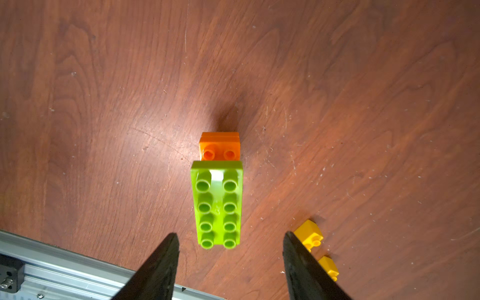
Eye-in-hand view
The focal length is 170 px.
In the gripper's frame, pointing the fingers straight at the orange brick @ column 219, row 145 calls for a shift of 0.4 inches to the left and 1.3 inches up.
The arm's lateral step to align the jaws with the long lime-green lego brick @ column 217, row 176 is 0.4 inches to the left.
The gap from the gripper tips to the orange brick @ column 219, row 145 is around 2.4 inches.
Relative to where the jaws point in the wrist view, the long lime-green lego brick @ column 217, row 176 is 1.2 inches up.
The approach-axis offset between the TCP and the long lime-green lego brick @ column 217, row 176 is 0.7 inches.
